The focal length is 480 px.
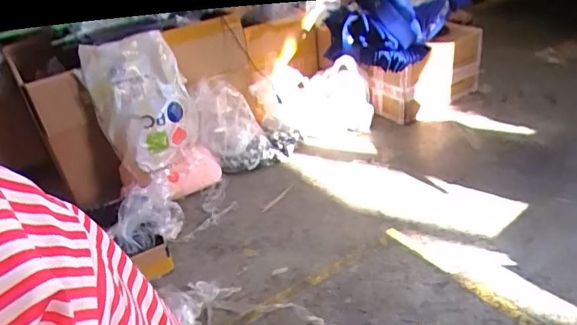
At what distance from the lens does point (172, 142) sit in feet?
5.678

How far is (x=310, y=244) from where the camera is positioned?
4.811ft

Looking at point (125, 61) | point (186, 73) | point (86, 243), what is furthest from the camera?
point (186, 73)

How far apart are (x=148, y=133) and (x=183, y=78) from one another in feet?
0.823

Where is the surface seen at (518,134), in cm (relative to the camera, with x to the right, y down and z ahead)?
(86.2, -10.4, 178.4)

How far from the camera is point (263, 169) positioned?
1.750m

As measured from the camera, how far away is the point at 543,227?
143.9cm

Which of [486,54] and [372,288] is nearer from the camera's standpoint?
[372,288]

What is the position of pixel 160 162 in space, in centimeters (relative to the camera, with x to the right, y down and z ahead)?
(-44.7, -0.1, 165.9)

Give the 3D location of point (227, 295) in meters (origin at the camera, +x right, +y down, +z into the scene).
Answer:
(-0.169, 0.369, 1.329)

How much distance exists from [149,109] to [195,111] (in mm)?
156

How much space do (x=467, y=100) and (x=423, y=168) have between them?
1.211ft

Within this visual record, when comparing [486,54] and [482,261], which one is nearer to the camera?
[482,261]

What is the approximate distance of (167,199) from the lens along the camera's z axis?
1.462 meters

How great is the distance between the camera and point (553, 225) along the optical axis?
1448 millimetres

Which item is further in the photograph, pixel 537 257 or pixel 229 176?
pixel 229 176

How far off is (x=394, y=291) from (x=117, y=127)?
105.0 cm

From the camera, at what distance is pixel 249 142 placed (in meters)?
1.775

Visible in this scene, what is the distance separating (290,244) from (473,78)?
121.3 cm

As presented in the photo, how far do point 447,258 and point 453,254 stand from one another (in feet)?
0.075

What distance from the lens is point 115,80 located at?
1.616 metres

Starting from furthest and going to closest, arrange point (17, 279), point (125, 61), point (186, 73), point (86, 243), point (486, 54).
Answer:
point (486, 54) → point (186, 73) → point (125, 61) → point (86, 243) → point (17, 279)

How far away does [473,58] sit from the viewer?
2.124 metres
